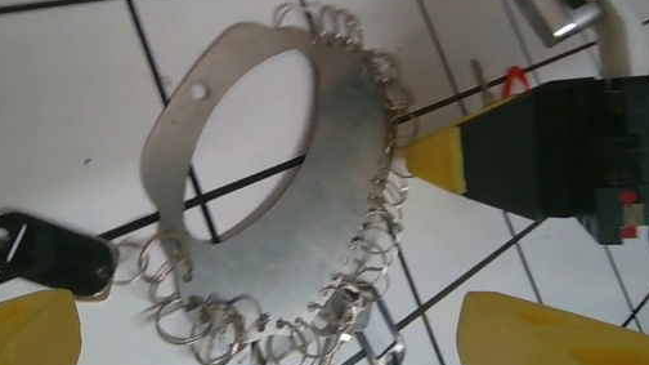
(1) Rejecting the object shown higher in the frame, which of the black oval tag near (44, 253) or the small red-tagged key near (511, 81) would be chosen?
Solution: the black oval tag
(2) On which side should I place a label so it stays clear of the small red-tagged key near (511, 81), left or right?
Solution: left
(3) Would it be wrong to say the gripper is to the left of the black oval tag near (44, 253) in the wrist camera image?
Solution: yes
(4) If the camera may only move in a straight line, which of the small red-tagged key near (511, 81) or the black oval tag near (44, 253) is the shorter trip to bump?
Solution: the black oval tag
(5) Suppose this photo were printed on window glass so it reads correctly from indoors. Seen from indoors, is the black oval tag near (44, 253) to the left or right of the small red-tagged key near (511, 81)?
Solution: left
